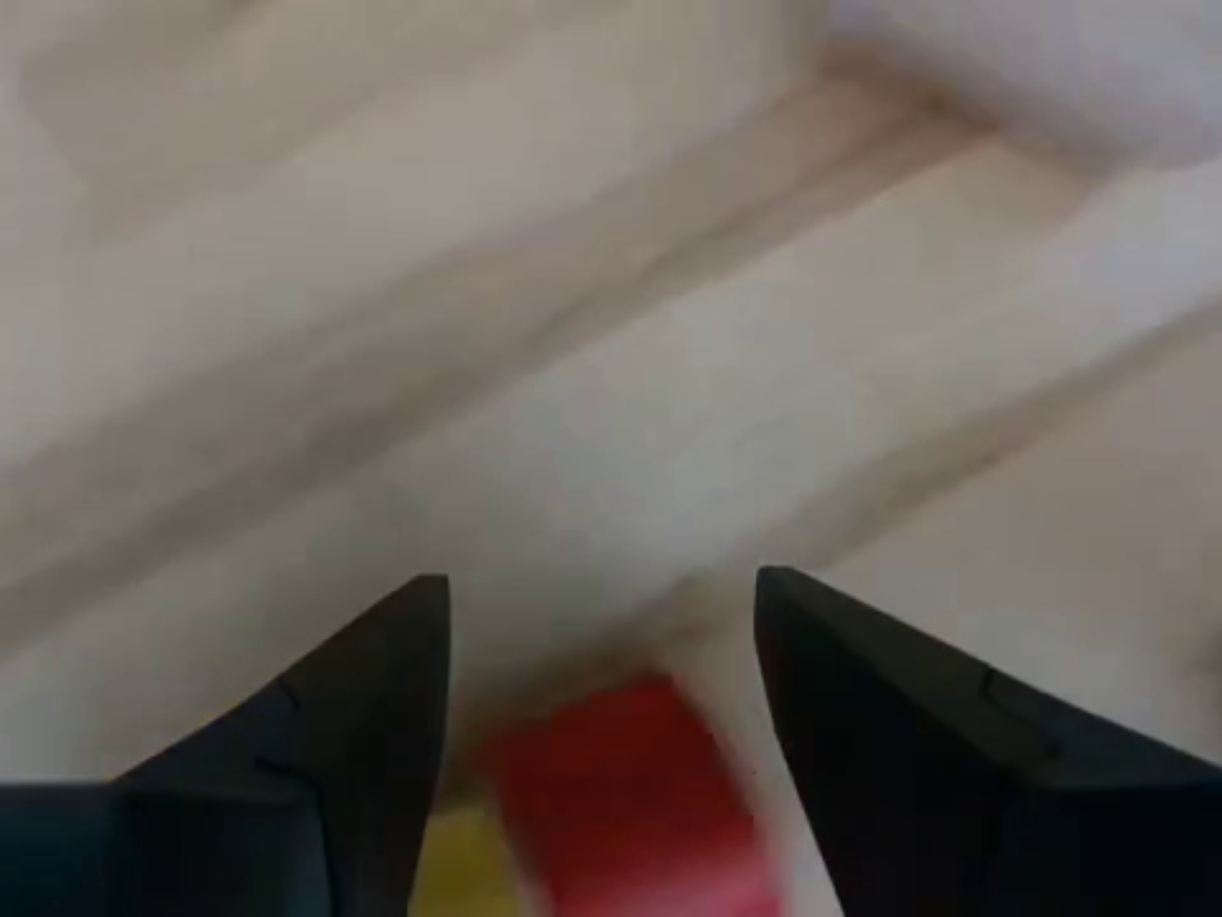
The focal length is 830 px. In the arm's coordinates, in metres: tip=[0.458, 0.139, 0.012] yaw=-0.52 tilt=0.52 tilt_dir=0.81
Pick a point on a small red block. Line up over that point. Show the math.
Small red block: at (617, 778)
Spot straight below the gripper: (576, 603)
Error right in the picture ≈ 0.002 m
Error up in the picture ≈ -0.021 m
Picture right, in the arm's axes = (cos(yaw), sin(yaw)) = (cos(-0.52), sin(-0.52)) = (0.868, -0.497)
Picture up, in the arm's axes = (-sin(yaw), cos(yaw)) = (0.497, 0.868)
Move = error right * picture right + error up * picture up = 0.002 * (0.868, -0.497) + (-0.021) * (0.497, 0.868) = (-0.009, -0.019) m
New position = tip + move = (0.458, 0.139) + (-0.009, -0.019) = (0.449, 0.120) m
Length of the move = sqrt((-0.009)^2 + (-0.019)^2) = 0.021 m
Lined up to begin with (within 0.02 m)? 0.021 >= 0.02, so no
